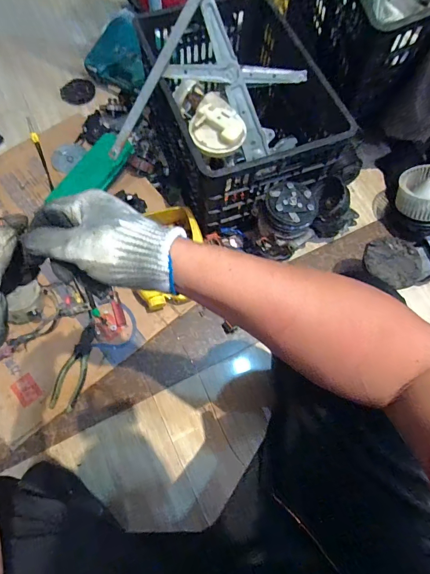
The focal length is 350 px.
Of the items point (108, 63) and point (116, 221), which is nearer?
point (116, 221)

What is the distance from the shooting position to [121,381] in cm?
79.6

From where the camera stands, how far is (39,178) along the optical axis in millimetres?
968

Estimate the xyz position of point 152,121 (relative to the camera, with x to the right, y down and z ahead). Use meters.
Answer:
(-0.186, -0.489, 1.036)

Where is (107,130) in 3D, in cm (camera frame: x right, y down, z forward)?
(-31.8, -46.3, 103.2)

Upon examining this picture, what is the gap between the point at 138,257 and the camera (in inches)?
10.91

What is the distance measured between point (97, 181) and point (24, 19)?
2.667 feet

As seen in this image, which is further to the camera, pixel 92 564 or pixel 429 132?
pixel 429 132

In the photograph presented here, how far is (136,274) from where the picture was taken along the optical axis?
0.284 metres

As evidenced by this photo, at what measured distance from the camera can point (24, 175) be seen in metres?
0.969

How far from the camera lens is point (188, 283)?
0.290m

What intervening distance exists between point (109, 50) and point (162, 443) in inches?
43.30

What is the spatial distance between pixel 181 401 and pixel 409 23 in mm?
856

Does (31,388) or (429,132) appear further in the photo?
(429,132)

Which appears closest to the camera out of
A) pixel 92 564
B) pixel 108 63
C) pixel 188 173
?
pixel 92 564

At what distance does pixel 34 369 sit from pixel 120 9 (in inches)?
48.85

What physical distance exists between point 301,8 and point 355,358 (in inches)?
39.55

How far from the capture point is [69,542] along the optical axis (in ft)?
1.181

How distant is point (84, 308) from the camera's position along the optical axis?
0.829 m

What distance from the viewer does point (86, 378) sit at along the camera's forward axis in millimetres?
783

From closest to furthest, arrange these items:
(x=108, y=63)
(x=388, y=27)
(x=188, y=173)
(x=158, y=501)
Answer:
1. (x=388, y=27)
2. (x=158, y=501)
3. (x=188, y=173)
4. (x=108, y=63)

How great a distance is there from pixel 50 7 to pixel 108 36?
416 mm

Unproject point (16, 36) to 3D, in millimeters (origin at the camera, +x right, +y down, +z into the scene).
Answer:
(-681, -860, 1189)
